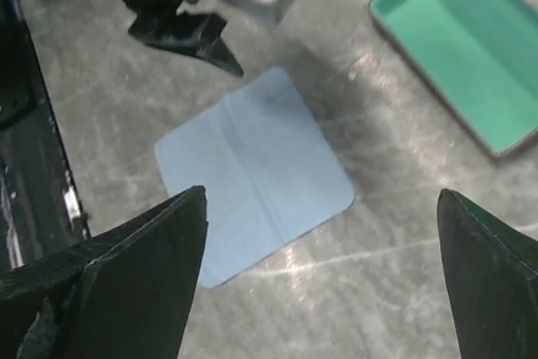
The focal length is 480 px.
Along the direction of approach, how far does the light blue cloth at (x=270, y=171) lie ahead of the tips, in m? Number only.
0.140
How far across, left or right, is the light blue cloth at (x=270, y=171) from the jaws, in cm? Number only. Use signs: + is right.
-4.8
